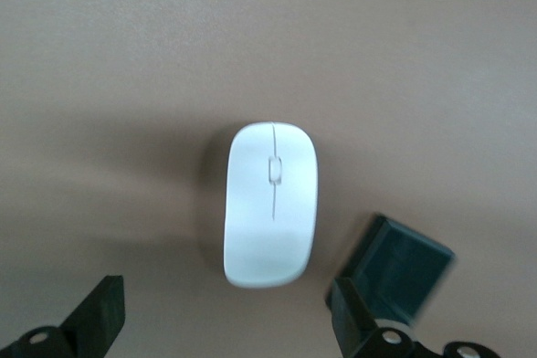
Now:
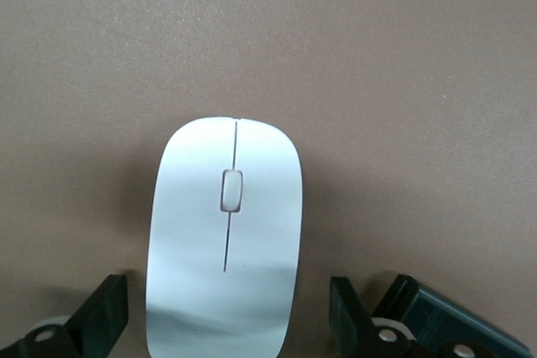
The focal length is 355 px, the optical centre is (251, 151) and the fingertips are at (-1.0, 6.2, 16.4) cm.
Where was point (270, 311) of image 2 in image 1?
[300, 244]
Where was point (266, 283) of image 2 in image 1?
[297, 227]
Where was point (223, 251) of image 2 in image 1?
[271, 208]
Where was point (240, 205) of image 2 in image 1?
[281, 179]
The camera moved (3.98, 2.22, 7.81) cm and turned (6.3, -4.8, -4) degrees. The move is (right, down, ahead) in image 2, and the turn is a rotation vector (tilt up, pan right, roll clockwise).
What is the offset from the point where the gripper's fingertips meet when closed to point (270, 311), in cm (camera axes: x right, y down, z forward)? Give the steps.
In image 1: (300, 244)
Lens distortion: small
Without the rotation = (300, 244) rotated by (-6.3, 4.8, 4) degrees = (325, 293)
Disparity in x = 325 - 270 = 55 px
Pixels from centre = 325 - 251 = 74 px
Depth = (focal length * move right - pixels from centre * move ahead) / disparity = (355 * 3.98 - 74 * 7.81) / 55 = (1412.9 - 577.94) / 55 = 834.96 / 55 = 15.2 cm
Right of the camera = (x - centre x) * depth / focal length = (270 - 251) * 15.2 / 355 = 0.8 cm
Down from the camera = (y - centre y) * depth / focal length = (311 - 151) * 15.2 / 355 = 6.9 cm
From the fingertips = (right, down, depth) - fingertips = (0.8, 6.9, 15.2) - (-1.0, 6.2, 16.4) = (1.8, 0.7, -1.2) cm
Would closing now pinch that exact spot? yes
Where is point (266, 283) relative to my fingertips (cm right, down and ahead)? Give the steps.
In image 1: (297, 227)
Lens distortion: small
Without the rotation = (297, 227) rotated by (-6.3, 4.8, 4) degrees = (322, 275)
Disparity in x = 322 - 266 = 56 px
Pixels from centre = 322 - 251 = 71 px
Depth = (focal length * move right - pixels from centre * move ahead) / disparity = (355 * 3.98 - 71 * 7.81) / 56 = (1412.9 - 554.51) / 56 = 858.39 / 56 = 15.3 cm
Right of the camera = (x - centre x) * depth / focal length = (266 - 251) * 15.3 / 355 = 0.6 cm
Down from the camera = (y - centre y) * depth / focal length = (283 - 151) * 15.3 / 355 = 5.7 cm
From the fingertips = (right, down, depth) - fingertips = (0.6, 5.7, 15.3) - (-1.0, 6.2, 16.4) = (1.6, -0.5, -1.1) cm
Would closing now pinch that exact spot? yes
